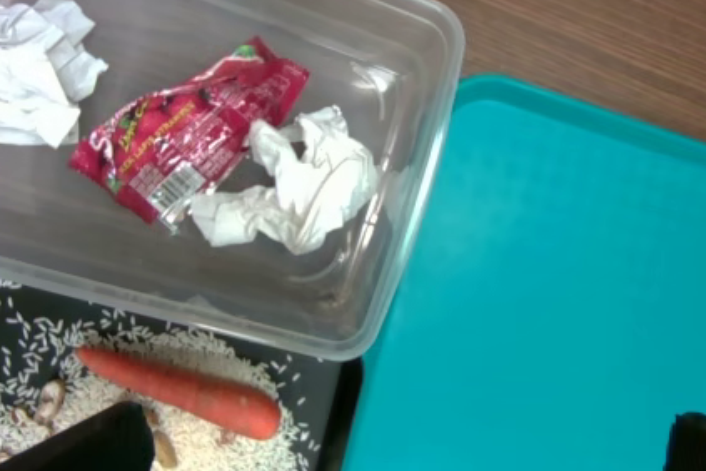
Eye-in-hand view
**Measured side to side, is the red wrapper at 166,149 larger than 1 inch? Answer yes or no.**
yes

**Okay, and how long is the red wrapper at 166,149? Round it. Don't use digits.**
five inches

